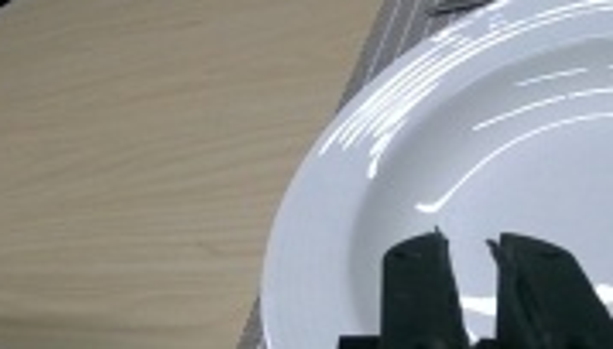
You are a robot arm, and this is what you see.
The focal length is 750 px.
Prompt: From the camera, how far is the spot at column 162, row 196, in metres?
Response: That's 0.414 m.

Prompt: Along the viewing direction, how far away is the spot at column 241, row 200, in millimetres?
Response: 375 mm from the camera.

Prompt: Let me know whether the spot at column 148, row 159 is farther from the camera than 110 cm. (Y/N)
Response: N

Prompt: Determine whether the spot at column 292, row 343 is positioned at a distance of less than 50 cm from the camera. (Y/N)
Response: Y

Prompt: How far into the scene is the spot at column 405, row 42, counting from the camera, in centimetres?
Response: 38.9 cm or so.

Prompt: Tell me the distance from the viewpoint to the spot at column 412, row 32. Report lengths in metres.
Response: It's roughly 0.392 m from the lens.

